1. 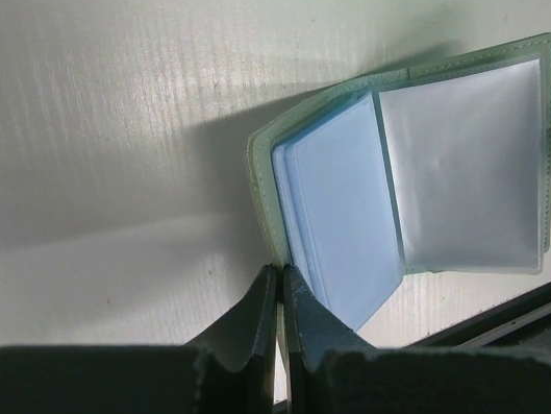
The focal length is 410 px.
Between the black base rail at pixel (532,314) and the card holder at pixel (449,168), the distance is 19 centimeters.
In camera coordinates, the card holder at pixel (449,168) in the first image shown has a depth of 18 centimeters.
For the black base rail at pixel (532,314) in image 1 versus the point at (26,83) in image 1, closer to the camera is the point at (26,83) in image 1.
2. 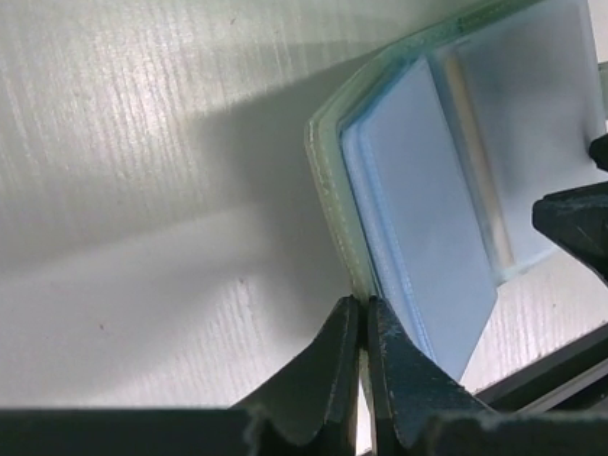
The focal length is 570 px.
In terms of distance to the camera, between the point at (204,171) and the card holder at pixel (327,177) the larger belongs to the point at (204,171).
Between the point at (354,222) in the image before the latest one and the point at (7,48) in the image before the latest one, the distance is 13 centimeters.
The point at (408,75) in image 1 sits 17 centimeters from the camera.
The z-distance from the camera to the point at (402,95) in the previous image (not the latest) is 17 centimeters.
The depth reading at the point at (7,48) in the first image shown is 12 centimeters.
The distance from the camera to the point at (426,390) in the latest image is 8 centimeters.
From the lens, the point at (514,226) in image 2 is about 20 centimeters away.
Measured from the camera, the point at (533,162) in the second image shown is 20 centimeters away.
